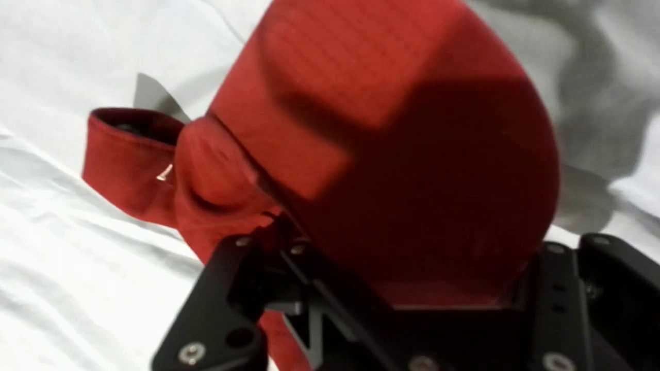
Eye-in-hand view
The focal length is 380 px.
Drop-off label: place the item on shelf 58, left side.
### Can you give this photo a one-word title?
Headwear

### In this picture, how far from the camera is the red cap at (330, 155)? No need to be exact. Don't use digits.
Thirteen centimetres.

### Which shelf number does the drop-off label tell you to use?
Shelf 58

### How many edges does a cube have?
Twelve edges

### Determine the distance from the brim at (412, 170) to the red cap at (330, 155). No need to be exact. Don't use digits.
Three centimetres.

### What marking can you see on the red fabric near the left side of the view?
There is a small white mark on the red fabric.

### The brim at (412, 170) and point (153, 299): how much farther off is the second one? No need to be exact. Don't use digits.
Nineteen centimetres.

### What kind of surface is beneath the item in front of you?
It is lying on a white, slightly wrinkled cloth.

